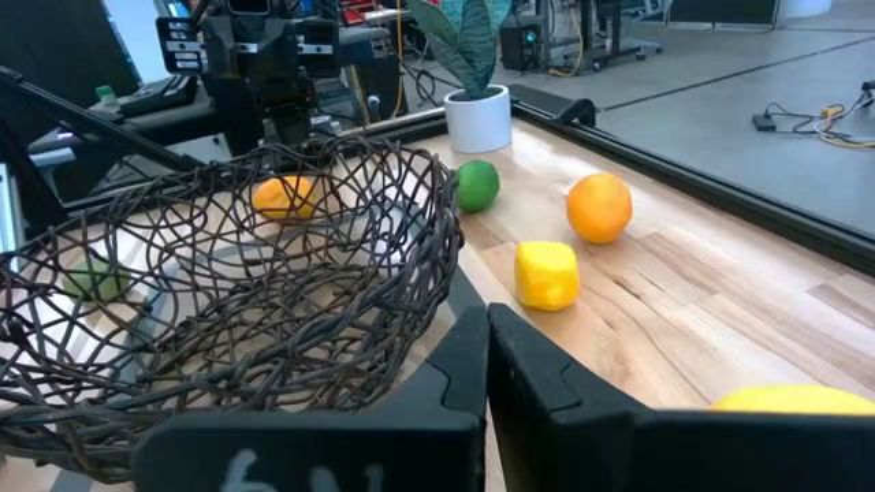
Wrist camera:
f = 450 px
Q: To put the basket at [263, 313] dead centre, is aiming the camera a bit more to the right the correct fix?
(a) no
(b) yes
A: a
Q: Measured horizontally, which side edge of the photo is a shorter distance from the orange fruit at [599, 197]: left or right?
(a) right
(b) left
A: a
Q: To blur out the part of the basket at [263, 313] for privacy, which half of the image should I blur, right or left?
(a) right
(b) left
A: b
